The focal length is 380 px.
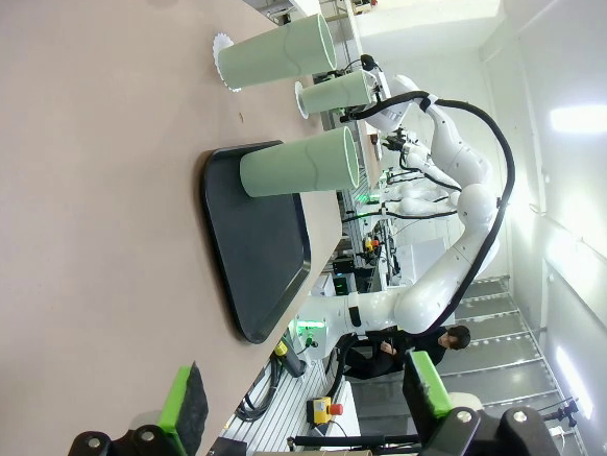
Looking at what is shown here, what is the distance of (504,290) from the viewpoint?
5155mm

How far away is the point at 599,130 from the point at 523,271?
9.306 ft

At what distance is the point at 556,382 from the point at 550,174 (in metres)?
2.195

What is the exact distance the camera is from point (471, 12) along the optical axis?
3231mm

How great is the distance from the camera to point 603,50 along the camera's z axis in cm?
177.9

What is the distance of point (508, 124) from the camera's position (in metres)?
4.190

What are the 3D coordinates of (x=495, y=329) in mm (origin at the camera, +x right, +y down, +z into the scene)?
(2507, 1317, 4372)

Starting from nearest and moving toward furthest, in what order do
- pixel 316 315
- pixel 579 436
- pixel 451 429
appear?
pixel 451 429, pixel 316 315, pixel 579 436

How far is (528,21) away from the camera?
272.5 centimetres

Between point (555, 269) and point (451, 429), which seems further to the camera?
point (555, 269)

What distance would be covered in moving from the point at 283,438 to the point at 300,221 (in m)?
0.559

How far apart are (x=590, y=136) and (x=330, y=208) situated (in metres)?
2.593

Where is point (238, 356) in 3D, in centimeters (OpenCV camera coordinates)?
(-8.3, 16.3, 45.8)

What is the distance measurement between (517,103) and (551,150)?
2.995ft

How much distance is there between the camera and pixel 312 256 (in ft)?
2.693

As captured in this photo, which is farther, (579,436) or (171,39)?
(579,436)

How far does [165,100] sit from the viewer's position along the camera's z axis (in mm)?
381

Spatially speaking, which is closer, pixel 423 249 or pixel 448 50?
pixel 423 249

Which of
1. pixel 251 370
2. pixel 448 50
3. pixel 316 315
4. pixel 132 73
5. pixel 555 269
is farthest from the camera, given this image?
pixel 448 50

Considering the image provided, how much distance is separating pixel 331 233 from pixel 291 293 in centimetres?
40.2

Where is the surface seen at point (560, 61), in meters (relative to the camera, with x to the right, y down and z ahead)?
(2.161, -1.420, 2.442)

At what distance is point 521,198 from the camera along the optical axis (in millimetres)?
4187

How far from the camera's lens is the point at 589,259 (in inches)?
102.02
